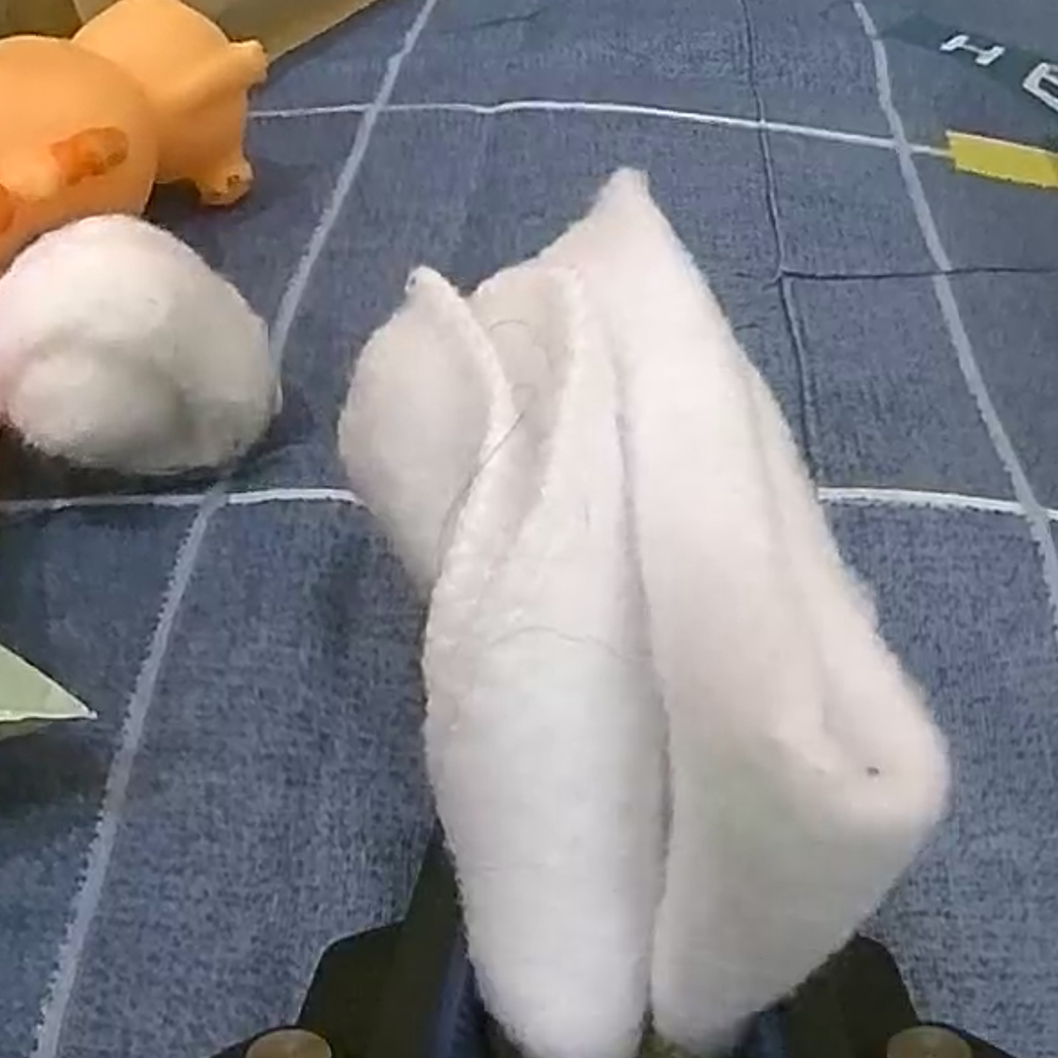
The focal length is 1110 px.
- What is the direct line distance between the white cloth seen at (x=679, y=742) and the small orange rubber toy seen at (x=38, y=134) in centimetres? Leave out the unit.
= 15
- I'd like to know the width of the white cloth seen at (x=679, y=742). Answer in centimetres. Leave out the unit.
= 4
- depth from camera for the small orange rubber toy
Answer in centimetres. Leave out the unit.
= 16
